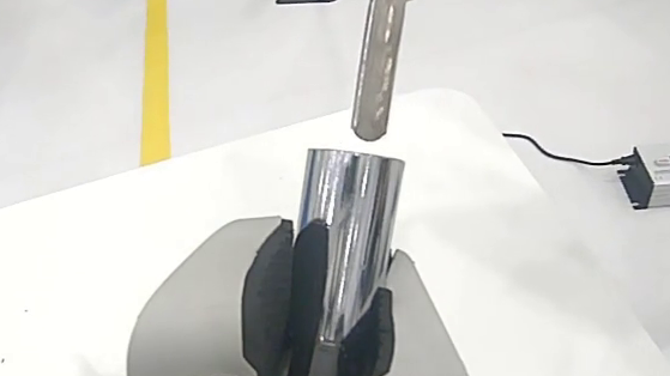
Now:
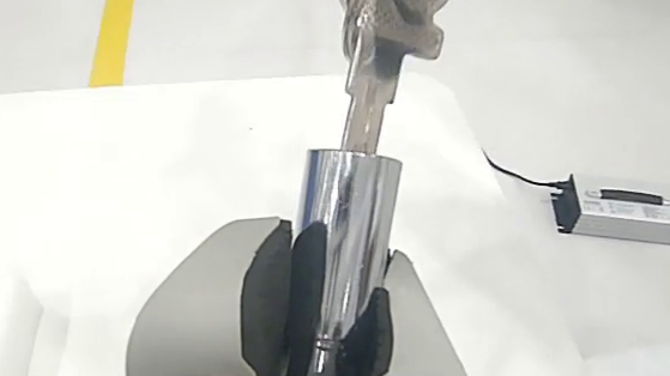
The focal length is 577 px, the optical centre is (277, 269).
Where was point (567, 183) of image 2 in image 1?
[632, 157]
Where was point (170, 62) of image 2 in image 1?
[211, 125]
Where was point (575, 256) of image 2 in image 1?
[657, 231]
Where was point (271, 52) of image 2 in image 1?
[304, 93]
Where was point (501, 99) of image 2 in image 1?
[544, 87]
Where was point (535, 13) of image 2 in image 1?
out of view
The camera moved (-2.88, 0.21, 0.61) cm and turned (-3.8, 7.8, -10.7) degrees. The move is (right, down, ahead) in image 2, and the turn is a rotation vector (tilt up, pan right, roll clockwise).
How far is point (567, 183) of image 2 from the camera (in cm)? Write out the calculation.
In image 1: (632, 157)
Lens distortion: too large to triangulate
Depth by eye ≈ 136.6 cm
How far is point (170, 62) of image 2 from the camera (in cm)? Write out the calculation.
In image 1: (211, 125)
Lens distortion: small
Corrected for the turn = (211, 125) rotated by (3.8, -7.8, 10.7) degrees = (161, 62)
Parallax in x = 161 − 170 = -9 px, too small to triangulate
Depth by eye ≈ 178.9 cm
